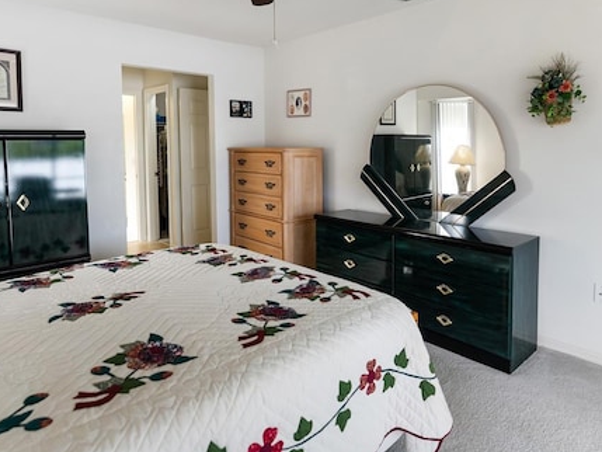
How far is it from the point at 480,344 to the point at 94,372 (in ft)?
7.36

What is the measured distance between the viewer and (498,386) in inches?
101

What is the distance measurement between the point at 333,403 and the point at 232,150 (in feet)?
12.1

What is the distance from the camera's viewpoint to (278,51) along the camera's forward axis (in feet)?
16.1

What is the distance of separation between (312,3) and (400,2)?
67 cm

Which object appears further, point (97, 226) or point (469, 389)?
point (97, 226)

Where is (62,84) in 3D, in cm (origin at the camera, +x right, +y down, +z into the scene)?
(-192, -115, 389)

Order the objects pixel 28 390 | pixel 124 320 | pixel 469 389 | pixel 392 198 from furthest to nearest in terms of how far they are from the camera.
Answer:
pixel 392 198
pixel 469 389
pixel 124 320
pixel 28 390

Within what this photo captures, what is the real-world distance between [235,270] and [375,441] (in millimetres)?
1066

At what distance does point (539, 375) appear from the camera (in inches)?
105

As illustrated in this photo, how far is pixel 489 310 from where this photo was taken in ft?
9.00

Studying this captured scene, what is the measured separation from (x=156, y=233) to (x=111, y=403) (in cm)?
536

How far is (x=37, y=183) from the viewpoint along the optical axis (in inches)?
132

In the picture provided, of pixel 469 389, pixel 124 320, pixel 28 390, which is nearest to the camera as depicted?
pixel 28 390

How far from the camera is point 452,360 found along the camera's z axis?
2917mm

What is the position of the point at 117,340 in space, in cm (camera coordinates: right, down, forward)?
(-59, 37, 158)

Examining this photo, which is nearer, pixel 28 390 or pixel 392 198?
pixel 28 390

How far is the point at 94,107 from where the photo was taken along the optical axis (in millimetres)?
4055

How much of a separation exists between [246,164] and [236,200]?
43cm

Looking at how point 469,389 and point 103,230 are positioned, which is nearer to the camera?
point 469,389

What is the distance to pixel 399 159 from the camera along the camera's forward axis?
371 centimetres

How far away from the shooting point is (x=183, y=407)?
1.20m

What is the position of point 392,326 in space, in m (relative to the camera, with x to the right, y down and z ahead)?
(0.34, 0.37, 1.73)
